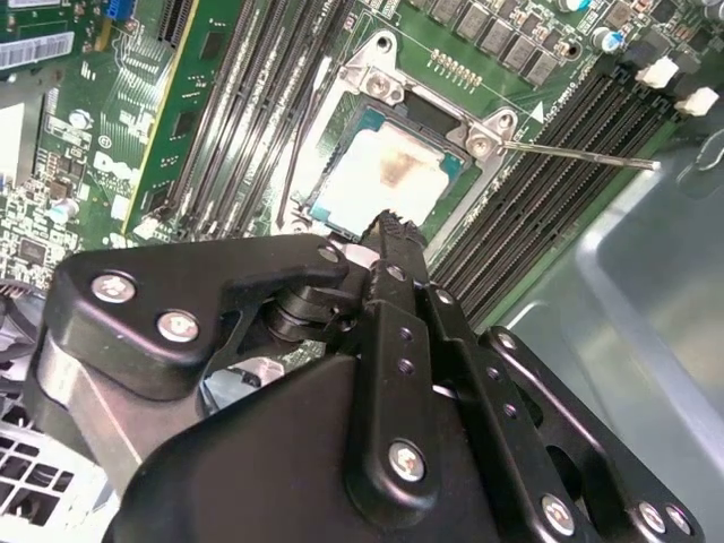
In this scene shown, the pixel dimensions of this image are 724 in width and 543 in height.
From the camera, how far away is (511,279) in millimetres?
216

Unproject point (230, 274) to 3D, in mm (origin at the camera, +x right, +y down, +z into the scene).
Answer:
(-25, 1, 87)

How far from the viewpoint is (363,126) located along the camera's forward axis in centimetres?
17.3

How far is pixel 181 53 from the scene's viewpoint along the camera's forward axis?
13.5 centimetres

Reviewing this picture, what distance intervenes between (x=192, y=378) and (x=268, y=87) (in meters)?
0.13

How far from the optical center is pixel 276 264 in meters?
0.10

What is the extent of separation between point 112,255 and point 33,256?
0.602ft

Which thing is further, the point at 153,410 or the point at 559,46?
the point at 559,46

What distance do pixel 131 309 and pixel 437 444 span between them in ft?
0.17

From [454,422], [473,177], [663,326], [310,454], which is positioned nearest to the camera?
[310,454]

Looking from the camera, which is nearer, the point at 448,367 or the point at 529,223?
the point at 448,367

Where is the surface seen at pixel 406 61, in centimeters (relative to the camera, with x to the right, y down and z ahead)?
(1.7, -7.7, 16.5)

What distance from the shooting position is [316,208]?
19.3 cm

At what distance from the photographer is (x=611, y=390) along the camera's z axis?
15.9cm

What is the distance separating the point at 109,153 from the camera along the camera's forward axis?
187mm

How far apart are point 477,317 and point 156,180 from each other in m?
0.16

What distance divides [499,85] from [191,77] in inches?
4.37

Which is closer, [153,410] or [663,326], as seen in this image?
[153,410]

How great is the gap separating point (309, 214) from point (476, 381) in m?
0.12

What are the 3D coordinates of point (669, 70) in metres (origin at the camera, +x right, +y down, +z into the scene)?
(0.104, -0.067, 0.149)

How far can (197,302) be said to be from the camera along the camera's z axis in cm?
7.6

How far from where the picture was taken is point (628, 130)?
174 millimetres

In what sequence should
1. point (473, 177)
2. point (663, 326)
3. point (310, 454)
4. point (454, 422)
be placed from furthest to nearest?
point (473, 177) > point (663, 326) > point (454, 422) > point (310, 454)
